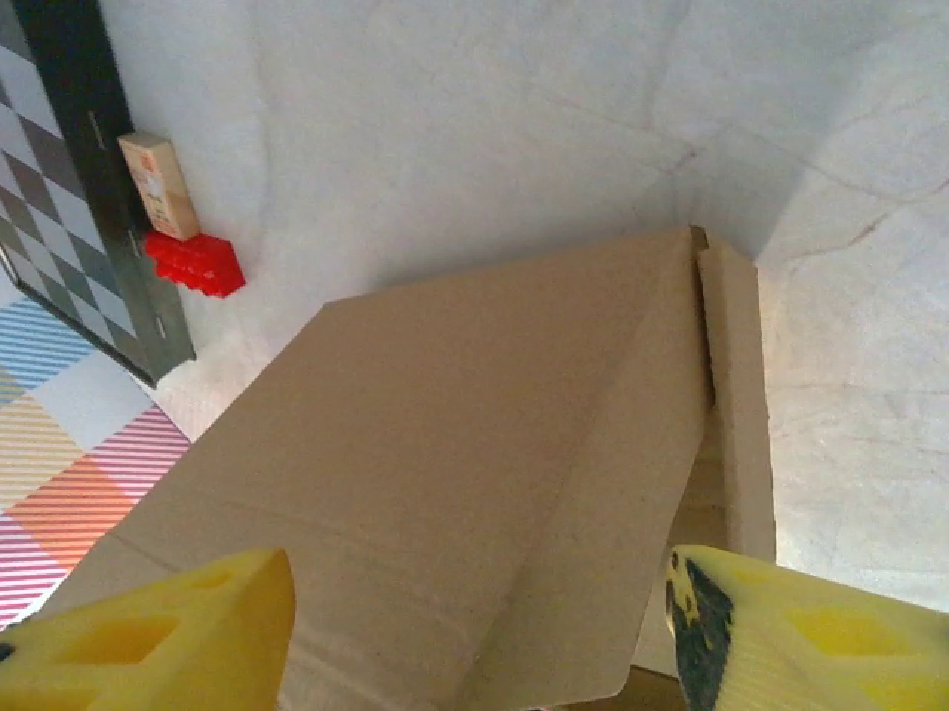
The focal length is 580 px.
Q: Suppose the left side of the image were blacked out. Would the red block seen at (199, 262) be hidden?
[A] no
[B] yes
A: B
Q: Scanning sideways across the image, starting from which edge, left or right, would the red block seen at (199, 262) turn up later?
[A] right
[B] left
A: A
